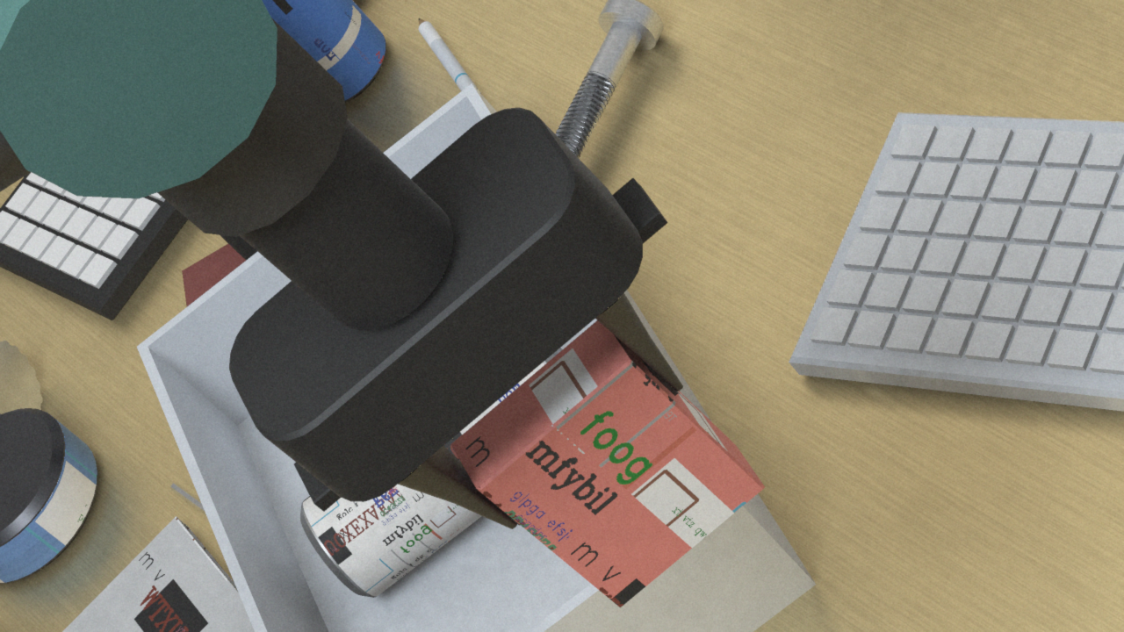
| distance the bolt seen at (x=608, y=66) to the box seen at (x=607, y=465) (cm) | 52.2 |
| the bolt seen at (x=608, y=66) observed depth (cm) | 136.8 |
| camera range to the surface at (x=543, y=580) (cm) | 123.1 |
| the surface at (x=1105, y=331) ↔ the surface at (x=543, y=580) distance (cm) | 26.5 |
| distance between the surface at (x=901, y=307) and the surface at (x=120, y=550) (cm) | 42.0 |
